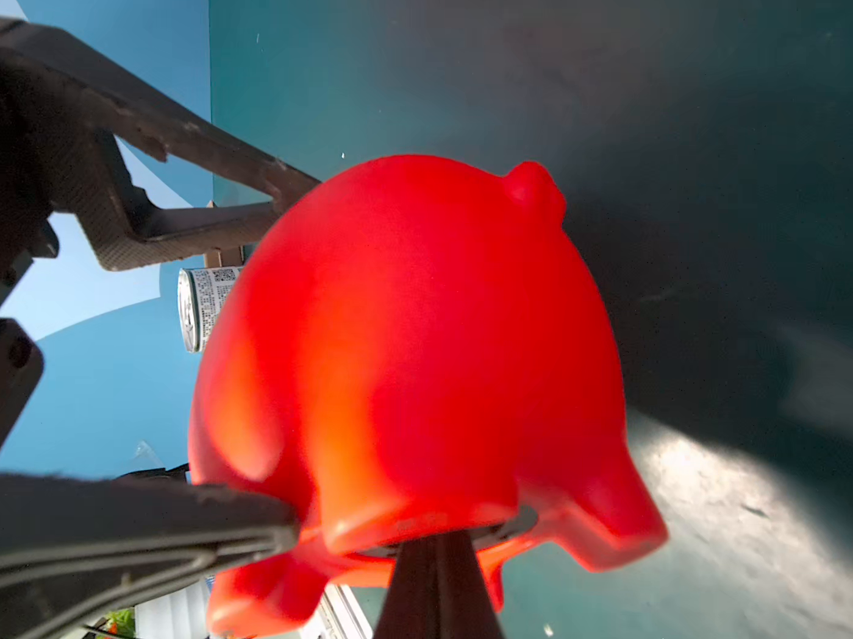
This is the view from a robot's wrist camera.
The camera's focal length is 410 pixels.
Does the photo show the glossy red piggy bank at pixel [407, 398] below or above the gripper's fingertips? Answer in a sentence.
In the photo, the glossy red piggy bank at pixel [407, 398] is above the gripper's fingertips.

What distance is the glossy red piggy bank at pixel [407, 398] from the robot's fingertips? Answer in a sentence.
The glossy red piggy bank at pixel [407, 398] sits 47 mm from the gripper's fingertips.

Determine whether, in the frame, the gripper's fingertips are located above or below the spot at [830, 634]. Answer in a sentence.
In the frame, the gripper's fingertips are above the spot at [830, 634].

